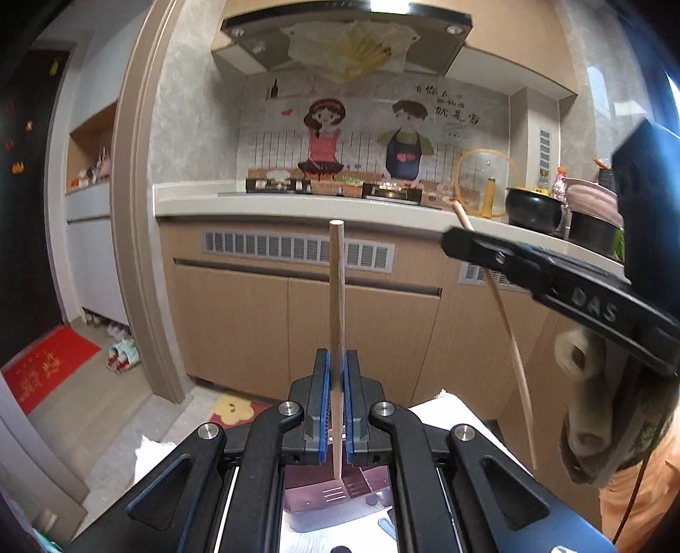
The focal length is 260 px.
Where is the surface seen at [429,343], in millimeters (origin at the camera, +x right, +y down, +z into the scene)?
(280, 168, 765)

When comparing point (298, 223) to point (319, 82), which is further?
point (319, 82)

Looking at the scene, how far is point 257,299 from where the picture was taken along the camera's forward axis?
794 millimetres

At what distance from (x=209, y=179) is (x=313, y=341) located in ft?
2.77

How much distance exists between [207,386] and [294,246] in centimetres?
83.9

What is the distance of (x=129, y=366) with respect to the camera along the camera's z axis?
1.03m

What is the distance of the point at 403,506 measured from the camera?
4.2 cm

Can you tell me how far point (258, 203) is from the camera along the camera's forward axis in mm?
658

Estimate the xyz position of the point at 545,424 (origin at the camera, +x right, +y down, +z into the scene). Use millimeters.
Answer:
(683, 445, 577)

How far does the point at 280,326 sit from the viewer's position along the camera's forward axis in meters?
0.82

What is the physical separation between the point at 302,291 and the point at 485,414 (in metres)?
0.87

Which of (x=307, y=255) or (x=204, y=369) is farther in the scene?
(x=204, y=369)

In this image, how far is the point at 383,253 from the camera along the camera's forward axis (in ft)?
2.26

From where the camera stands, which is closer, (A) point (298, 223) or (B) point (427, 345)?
(A) point (298, 223)

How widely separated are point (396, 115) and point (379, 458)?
1304 mm

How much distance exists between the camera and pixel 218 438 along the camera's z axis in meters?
0.06

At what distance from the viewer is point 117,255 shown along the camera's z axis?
676 mm

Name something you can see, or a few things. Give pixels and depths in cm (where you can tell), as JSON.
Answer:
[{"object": "wooden chopstick", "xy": [337, 298]}, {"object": "purple utensil box", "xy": [336, 498]}, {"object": "white cloth", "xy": [446, 409], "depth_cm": 43.7}, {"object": "kitchen counter", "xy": [298, 204], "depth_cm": 64.6}]
